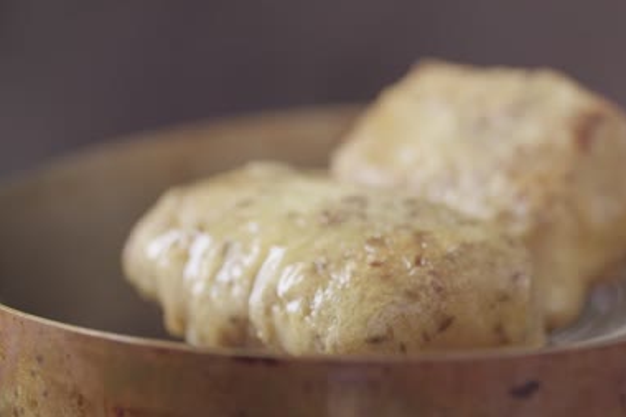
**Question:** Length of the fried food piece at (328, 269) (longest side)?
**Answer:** About 95 millimeters.

